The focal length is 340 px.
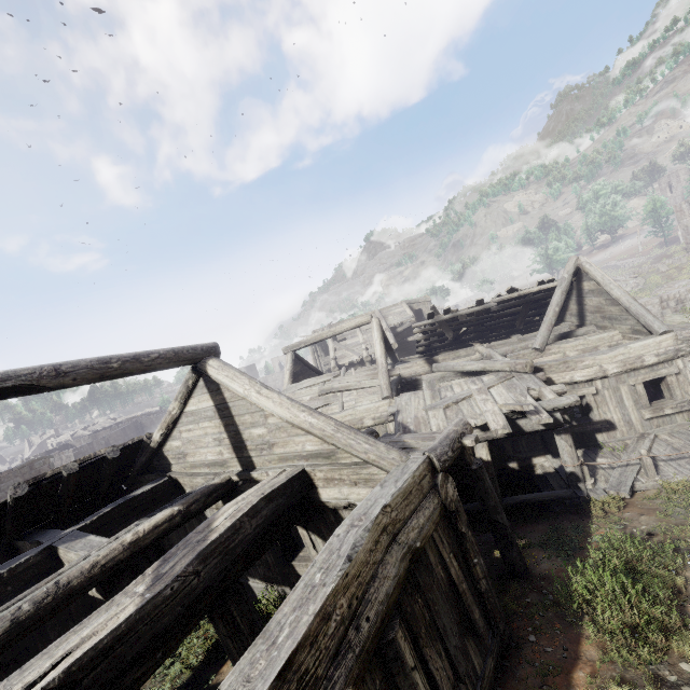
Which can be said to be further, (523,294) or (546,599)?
(523,294)

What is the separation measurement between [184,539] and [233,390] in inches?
112

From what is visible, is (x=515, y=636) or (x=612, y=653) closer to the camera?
(x=612, y=653)

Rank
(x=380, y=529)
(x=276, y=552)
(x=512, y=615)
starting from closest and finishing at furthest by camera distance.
(x=380, y=529)
(x=512, y=615)
(x=276, y=552)

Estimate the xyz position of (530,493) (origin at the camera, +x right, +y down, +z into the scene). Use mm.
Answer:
(5972, 4760, 11078)

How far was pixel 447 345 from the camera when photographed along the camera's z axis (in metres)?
19.7

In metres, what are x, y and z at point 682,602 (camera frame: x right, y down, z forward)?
(5.16, 3.93, 5.27)

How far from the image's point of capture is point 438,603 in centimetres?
437

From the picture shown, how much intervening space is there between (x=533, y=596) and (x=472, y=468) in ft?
8.44

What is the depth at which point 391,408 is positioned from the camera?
1227 cm

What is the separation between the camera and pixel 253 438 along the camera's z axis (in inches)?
277

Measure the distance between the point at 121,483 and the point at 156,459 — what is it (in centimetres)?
171

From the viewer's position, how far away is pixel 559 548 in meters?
7.93

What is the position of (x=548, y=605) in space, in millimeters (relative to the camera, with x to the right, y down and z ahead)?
(3723, 4770, 6320)

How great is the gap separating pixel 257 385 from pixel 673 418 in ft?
43.4

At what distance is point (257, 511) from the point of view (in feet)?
17.2

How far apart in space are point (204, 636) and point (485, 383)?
10.4 m

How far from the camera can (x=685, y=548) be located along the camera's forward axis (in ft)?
22.5

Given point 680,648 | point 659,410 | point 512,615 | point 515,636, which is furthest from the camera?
point 659,410

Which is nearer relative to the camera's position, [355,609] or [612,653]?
[355,609]

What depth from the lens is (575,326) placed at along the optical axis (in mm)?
16594

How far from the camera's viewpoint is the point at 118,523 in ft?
24.0

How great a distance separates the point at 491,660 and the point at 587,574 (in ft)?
8.79
